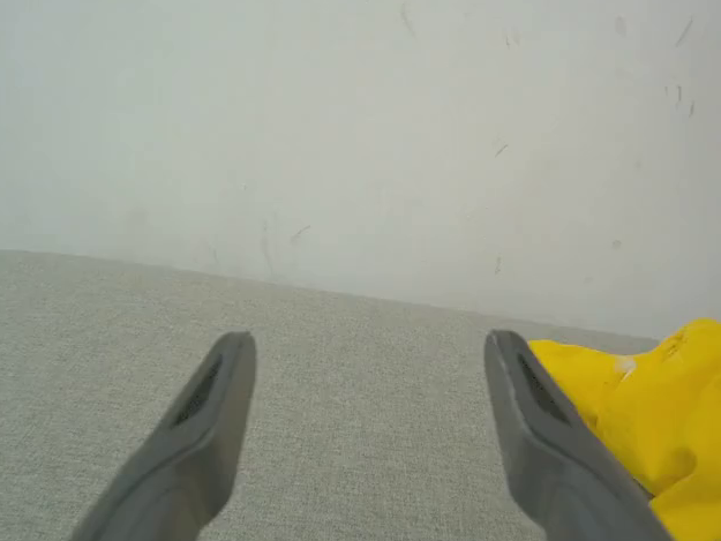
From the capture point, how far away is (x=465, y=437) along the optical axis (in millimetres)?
318

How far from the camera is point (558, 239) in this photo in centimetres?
62.6

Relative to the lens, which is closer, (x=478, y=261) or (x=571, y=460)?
(x=571, y=460)

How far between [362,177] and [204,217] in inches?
7.14

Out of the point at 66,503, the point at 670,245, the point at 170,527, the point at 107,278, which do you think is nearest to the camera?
the point at 170,527

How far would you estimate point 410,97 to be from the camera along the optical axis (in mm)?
572

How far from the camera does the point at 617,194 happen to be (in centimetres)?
60.0

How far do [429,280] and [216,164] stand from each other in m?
0.27

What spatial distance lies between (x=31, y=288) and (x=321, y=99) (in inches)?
12.28

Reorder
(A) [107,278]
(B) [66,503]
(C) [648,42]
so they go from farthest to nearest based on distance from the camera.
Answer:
(C) [648,42], (A) [107,278], (B) [66,503]

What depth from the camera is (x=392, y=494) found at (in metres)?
0.27

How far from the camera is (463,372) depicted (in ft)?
1.27

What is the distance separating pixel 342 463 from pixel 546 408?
22.1 cm

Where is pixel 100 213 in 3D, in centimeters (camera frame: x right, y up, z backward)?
(-28.8, 6.2, -64.3)

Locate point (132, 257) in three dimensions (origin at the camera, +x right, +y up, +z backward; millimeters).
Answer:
(-260, 13, -661)

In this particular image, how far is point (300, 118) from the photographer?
1.928ft

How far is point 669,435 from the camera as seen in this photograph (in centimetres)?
27.1

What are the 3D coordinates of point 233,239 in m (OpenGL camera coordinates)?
(-0.143, 0.034, -0.648)

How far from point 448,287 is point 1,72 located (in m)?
0.52

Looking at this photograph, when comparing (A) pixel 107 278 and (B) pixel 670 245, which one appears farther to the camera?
(B) pixel 670 245

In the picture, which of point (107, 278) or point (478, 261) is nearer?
point (107, 278)

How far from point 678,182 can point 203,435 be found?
63.6 cm

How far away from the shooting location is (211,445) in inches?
3.17
